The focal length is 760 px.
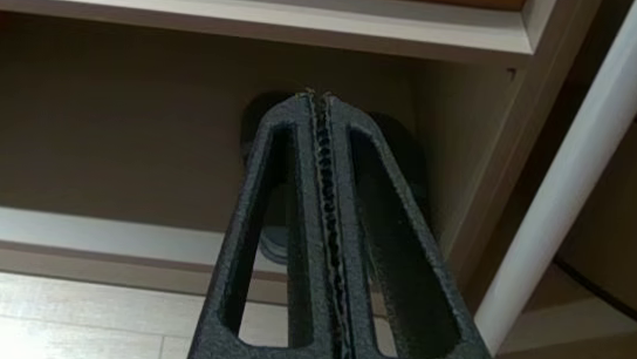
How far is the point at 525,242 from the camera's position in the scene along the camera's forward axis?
70.9 cm

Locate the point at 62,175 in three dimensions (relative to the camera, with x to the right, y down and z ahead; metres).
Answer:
(-0.330, -0.005, 0.939)

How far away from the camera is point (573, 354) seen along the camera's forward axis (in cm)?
95.3

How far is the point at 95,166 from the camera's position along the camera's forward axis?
954mm

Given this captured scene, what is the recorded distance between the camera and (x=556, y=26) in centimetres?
62.1

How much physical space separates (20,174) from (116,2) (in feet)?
1.31

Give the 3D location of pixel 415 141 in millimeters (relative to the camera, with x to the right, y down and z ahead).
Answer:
(121, -50, 1003)

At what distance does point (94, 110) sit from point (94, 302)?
272 mm

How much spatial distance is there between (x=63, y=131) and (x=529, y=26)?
0.61m

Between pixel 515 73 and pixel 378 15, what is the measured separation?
5.26 inches

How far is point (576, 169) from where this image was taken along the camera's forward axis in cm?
63.3

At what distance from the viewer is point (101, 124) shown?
996 millimetres

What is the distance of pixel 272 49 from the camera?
112.8cm

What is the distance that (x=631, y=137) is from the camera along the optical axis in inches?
34.67

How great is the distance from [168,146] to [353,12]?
16.71 inches

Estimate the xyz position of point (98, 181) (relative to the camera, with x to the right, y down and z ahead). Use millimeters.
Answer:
(-282, 3, 940)

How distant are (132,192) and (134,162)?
1.93 inches

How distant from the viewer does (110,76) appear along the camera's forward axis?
1052mm
